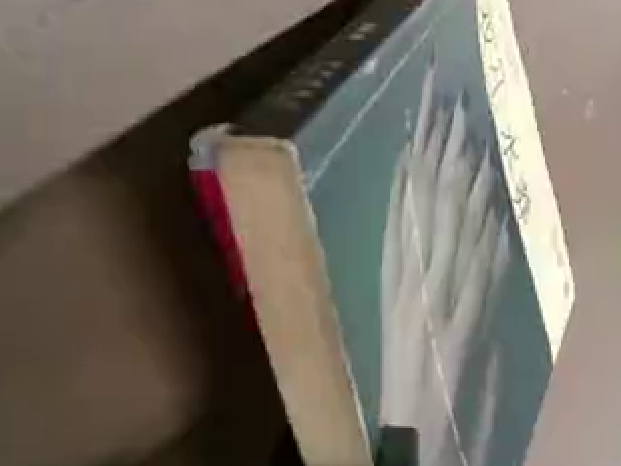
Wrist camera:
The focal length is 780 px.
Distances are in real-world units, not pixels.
Distance (pixel <33, 103>, pixel <3, 260>) - 2.8 cm.
distance between pixel <537, 39> and pixel <67, 272> - 27.5 cm.
pixel <288, 322> or pixel <589, 310> in front - Pixel <288, 322>.
est. distance pixel <589, 310> to pixel <421, 89> - 25.5 cm.
proximity winner pixel <421, 89> vs pixel <537, 39> - Pixel <421, 89>.
pixel <67, 272> distance to camera - 14.9 cm.
